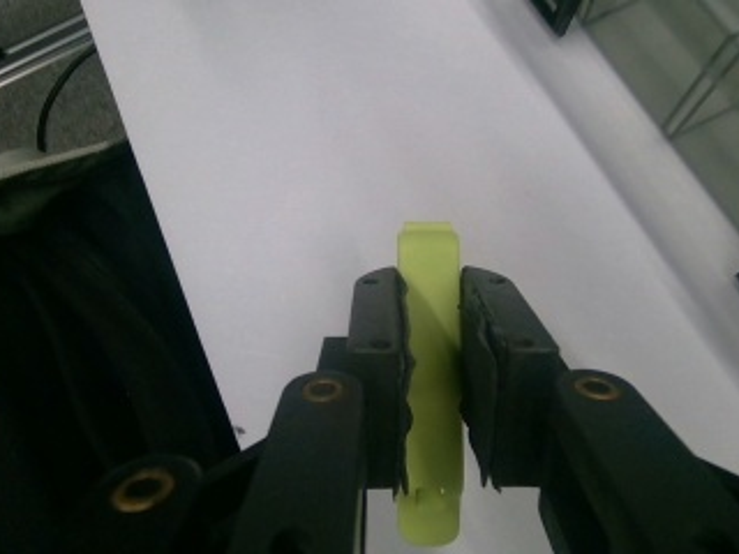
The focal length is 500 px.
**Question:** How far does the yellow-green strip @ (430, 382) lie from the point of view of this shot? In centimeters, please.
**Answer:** About 9 centimetres.

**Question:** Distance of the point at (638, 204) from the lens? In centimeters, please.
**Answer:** About 15 centimetres.

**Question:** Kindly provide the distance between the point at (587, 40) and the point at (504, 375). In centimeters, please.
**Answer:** About 14 centimetres.

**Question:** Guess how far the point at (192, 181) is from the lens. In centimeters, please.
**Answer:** About 17 centimetres.

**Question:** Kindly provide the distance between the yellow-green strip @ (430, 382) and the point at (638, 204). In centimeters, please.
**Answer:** About 10 centimetres.

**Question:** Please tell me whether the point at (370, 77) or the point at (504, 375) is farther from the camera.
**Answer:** The point at (370, 77).

